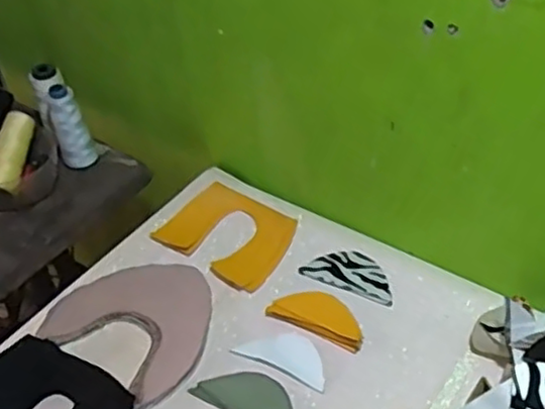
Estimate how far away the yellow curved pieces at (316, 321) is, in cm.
75.4
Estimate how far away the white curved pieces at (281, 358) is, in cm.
72.5
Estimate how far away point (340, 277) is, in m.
0.803
